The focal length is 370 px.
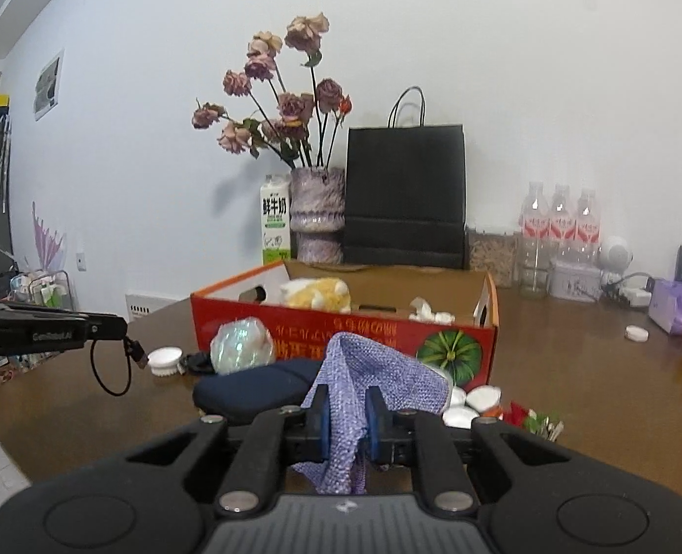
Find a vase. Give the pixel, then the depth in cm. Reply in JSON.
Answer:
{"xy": [318, 212], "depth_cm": 80.4}

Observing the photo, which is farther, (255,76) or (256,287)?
(255,76)

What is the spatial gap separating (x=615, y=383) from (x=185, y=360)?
1.555ft

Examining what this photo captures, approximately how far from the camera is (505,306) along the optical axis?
1.892 ft

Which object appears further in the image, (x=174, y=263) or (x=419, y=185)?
(x=174, y=263)

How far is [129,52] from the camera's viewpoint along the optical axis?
108.6cm

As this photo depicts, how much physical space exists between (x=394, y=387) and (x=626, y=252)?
753 millimetres

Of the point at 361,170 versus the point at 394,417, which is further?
the point at 361,170

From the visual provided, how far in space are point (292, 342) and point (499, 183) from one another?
2.071 feet

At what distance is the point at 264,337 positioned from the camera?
33.2 cm

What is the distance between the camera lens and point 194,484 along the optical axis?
0.06 metres

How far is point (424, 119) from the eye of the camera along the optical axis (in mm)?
786

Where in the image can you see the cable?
[127,350]

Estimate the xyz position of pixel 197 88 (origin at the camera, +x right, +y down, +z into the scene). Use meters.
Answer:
(-0.460, -0.614, 1.000)

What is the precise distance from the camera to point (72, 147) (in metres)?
1.32

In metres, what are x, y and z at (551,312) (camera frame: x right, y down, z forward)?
(0.353, 0.054, 0.541)

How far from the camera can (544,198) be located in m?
0.69

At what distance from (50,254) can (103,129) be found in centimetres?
86.1

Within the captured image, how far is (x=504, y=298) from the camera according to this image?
61.8cm

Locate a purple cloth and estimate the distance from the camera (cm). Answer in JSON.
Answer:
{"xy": [367, 371], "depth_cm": 15.4}
